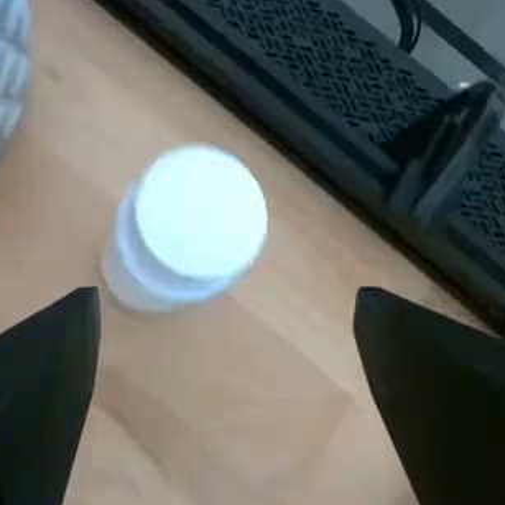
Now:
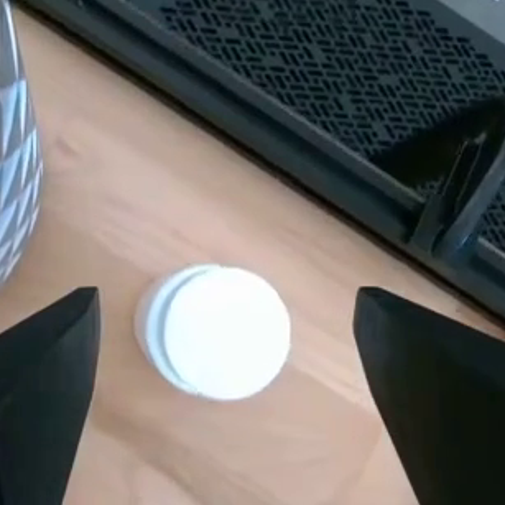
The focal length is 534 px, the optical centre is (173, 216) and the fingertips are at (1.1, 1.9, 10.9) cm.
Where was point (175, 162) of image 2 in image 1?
[164, 105]
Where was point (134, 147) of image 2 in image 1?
[124, 85]
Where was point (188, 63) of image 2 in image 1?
[200, 18]
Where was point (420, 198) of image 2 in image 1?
[399, 165]
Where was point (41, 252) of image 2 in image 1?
[16, 172]
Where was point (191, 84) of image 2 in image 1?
[197, 34]
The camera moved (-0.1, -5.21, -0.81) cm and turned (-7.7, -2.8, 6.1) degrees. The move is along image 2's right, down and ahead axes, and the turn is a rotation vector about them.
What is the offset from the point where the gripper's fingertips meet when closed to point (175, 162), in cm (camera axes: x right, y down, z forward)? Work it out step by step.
In image 1: (164, 105)
Lens distortion: small
With the camera's turn undone = (164, 105) rotated by (7.7, 2.8, -6.1) degrees = (174, 28)
Parallax in y = 28 - 162 = -134 px
Pixels from centre = 28 - 216 = -188 px
Depth = (focal length · move down - pixels from centre · move ahead) / parallax = (534 · (-5.21) - (-188) · (-0.81)) / (-134) = (-2782.14 - 152.28) / (-134) = -2934.42 / (-134) = 21.9 cm
Right of the camera = (x - centre x) · depth / focal length = (175 - 173) · 21.9 / 534 = 0.1 cm
Down from the camera = (y - centre y) · depth / focal length = (162 - 216) · 21.9 / 534 = -2.2 cm
From the fingertips = (right, down, depth) - fingertips = (0.1, -2.2, 21.9) - (1.1, 1.9, 10.9) = (-1.0, -4.1, 11.0) cm
If I closed now, would that point be between the fingertips? no
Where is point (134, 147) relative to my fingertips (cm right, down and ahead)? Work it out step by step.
In image 1: (124, 85)
Lens distortion: small
With the camera's turn undone = (124, 85) rotated by (7.7, 2.8, -6.1) degrees = (131, 12)
Parallax in y = 12 - 147 = -135 px
Pixels from centre = 12 - 216 = -204 px
Depth = (focal length · move down - pixels from centre · move ahead) / parallax = (534 · (-5.21) - (-204) · (-0.81)) / (-135) = (-2782.14 - 165.24) / (-135) = -2947.38 / (-135) = 21.8 cm
Right of the camera = (x - centre x) · depth / focal length = (134 - 173) · 21.8 / 534 = -1.6 cm
Down from the camera = (y - centre y) · depth / focal length = (147 - 216) · 21.8 / 534 = -2.8 cm
From the fingertips = (right, down, depth) - fingertips = (-1.6, -2.8, 21.8) - (1.1, 1.9, 10.9) = (-2.7, -4.7, 10.9) cm
If I closed now, would that point be between the fingertips? no
